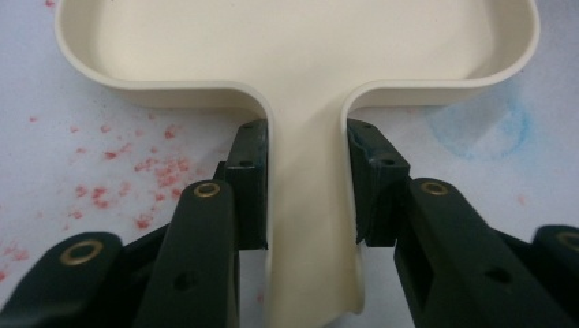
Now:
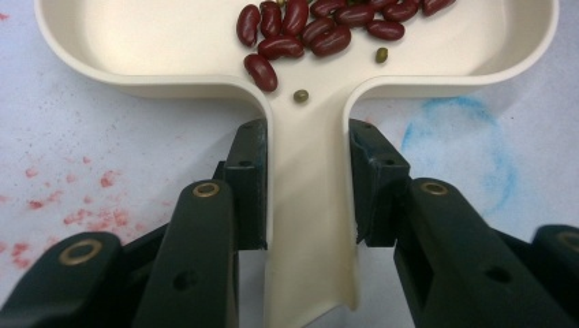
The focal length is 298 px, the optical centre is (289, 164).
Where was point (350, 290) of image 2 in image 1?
moved
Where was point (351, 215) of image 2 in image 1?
on the gripper
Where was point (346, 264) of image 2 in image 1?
moved
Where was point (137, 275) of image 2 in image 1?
on the gripper
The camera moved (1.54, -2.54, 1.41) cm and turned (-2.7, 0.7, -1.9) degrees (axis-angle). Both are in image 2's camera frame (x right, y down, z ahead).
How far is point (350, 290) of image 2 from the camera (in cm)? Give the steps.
Match in image 1: it moved, so can't triangulate
Depth by eye ≈ 9.2 cm
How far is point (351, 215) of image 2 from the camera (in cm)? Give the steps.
Match in image 1: it moves with the camera, so can't triangulate
Depth by eye ≈ 9.4 cm
